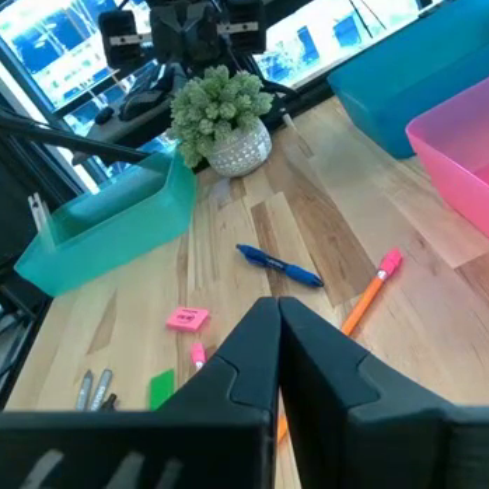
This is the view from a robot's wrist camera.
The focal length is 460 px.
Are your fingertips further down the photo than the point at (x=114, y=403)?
No.
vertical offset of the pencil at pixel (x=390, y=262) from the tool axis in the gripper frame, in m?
The gripper's vertical error to the pencil at pixel (x=390, y=262), expressed in its own frame, is 0.082 metres down.
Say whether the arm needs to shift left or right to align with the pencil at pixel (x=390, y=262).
From what I can see, right.
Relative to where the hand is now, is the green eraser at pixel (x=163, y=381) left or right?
I'd say left.
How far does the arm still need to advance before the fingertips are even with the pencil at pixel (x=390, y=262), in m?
Close to 0.220 metres.
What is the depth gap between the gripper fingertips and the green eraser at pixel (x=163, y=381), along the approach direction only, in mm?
216 millimetres more.
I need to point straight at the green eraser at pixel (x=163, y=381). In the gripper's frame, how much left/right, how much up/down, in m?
You'd move 0.075 metres to the left and 0.188 metres down.
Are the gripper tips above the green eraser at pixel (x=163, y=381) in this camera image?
Yes.
